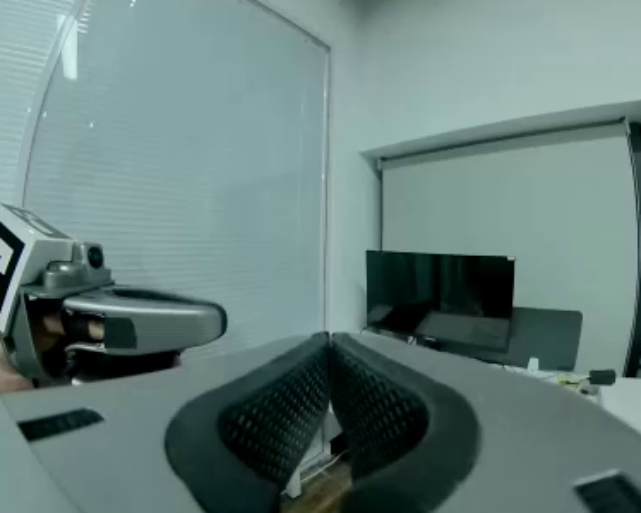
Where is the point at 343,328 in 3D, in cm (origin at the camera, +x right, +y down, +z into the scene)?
(13.0, 41.5, 150.2)

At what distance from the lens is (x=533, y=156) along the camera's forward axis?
961 millimetres

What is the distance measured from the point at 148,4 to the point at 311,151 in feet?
3.32

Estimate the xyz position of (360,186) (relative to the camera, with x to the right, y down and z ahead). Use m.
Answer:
(0.242, -0.416, 1.500)

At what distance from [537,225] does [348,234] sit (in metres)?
0.97

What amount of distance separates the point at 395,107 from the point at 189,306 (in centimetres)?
151.4

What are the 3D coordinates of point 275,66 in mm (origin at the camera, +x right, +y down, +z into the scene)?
(-233, -920, 1049)

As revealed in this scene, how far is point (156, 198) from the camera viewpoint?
82.9 centimetres

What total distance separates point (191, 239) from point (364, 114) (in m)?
1.22

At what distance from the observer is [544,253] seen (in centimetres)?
99.0

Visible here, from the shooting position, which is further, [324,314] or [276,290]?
[324,314]

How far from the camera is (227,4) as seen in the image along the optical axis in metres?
0.82

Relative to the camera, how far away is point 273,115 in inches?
43.06

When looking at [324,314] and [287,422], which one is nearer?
[287,422]

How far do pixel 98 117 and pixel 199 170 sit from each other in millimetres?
415

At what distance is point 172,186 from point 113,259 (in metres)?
0.33

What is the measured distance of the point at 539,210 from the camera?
3.223 feet

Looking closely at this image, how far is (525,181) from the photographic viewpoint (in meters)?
1.01

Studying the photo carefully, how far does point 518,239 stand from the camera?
1.07m

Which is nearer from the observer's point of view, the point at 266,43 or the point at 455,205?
the point at 266,43

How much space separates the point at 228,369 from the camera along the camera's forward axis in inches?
3.13

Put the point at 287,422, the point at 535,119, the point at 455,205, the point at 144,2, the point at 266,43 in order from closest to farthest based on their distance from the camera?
the point at 287,422 → the point at 144,2 → the point at 535,119 → the point at 266,43 → the point at 455,205

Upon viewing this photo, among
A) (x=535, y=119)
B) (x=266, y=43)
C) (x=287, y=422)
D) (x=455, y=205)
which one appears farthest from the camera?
(x=455, y=205)
